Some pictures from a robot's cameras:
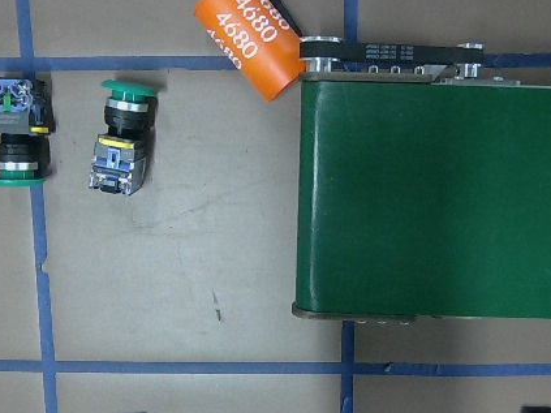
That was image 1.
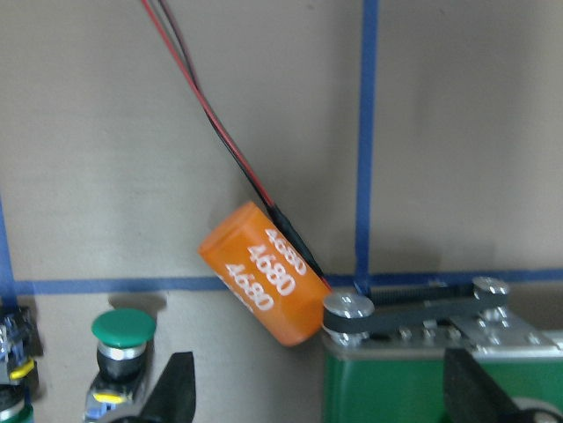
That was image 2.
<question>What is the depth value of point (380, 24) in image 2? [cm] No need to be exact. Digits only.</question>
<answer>26</answer>
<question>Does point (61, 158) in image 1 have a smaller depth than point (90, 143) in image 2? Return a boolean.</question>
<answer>False</answer>
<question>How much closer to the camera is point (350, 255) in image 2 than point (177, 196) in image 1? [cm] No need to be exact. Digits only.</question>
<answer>18</answer>
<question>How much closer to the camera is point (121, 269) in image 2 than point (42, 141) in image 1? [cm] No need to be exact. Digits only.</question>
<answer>18</answer>
